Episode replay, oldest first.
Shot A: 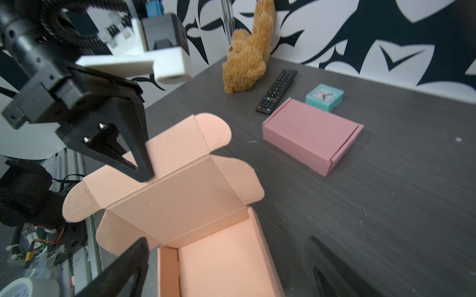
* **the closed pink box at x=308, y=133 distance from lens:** 32 cm
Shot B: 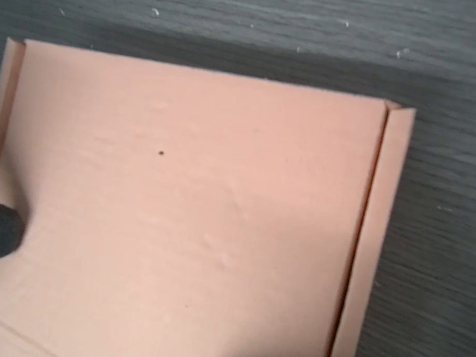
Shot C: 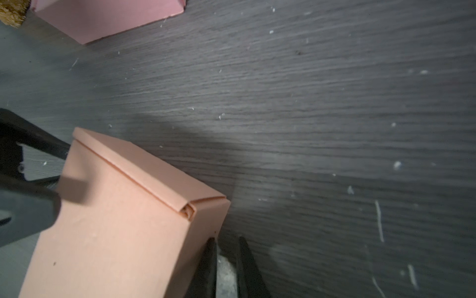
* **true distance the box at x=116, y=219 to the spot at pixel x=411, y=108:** 15 cm
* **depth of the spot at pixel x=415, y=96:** 8 cm
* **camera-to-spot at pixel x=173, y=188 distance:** 8 cm
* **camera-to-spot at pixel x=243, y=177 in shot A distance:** 18 cm
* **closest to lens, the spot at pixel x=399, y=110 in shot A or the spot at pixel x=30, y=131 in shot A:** The spot at pixel x=399, y=110 in shot A
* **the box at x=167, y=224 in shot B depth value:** 11 cm
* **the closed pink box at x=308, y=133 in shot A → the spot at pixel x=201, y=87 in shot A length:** 43 cm
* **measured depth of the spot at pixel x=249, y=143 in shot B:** 11 cm
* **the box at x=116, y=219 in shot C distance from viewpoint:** 9 cm
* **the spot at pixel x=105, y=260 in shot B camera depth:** 12 cm
